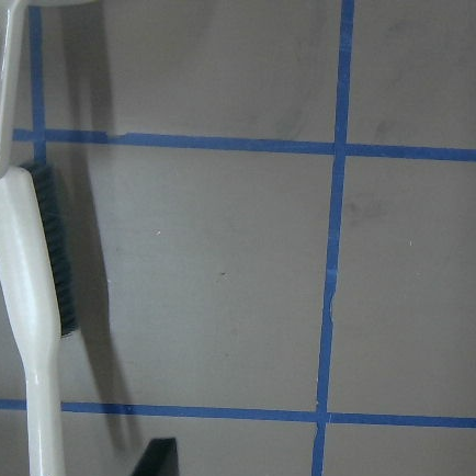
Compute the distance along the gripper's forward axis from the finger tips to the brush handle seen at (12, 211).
Around 21.7 centimetres to go.
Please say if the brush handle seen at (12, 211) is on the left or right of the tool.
It's left for the brush handle seen at (12, 211).
